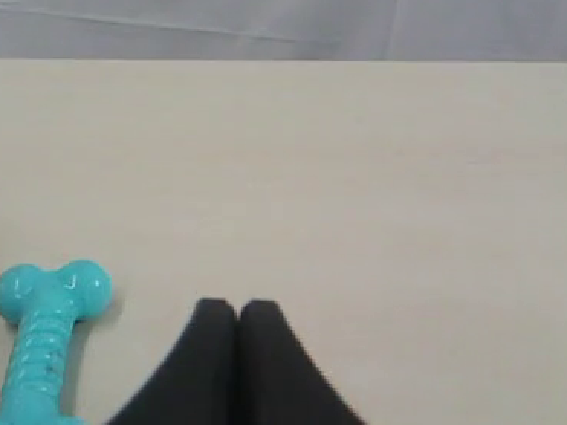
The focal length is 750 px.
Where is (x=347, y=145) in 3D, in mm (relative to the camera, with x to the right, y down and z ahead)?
(46, -49, 551)

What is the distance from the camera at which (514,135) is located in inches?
22.34

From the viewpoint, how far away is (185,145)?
549 millimetres

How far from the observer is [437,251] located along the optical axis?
44.9 cm

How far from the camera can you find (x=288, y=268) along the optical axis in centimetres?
43.3

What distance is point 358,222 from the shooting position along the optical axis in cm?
47.2

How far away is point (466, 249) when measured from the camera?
0.451 meters

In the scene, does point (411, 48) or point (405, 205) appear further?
point (411, 48)

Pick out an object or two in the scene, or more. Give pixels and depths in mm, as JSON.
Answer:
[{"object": "bone", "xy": [32, 378], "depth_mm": 331}]

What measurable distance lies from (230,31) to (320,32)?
125mm

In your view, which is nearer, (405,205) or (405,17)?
(405,205)

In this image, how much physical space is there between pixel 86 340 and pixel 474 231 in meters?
0.236

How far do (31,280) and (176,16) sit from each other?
2.310 ft

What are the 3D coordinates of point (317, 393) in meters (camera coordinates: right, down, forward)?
(0.004, 0.021, 0.090)

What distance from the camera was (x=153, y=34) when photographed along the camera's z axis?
1.030 meters

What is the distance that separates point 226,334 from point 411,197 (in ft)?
1.327

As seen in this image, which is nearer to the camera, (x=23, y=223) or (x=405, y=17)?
(x=23, y=223)

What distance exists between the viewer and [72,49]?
1033 millimetres
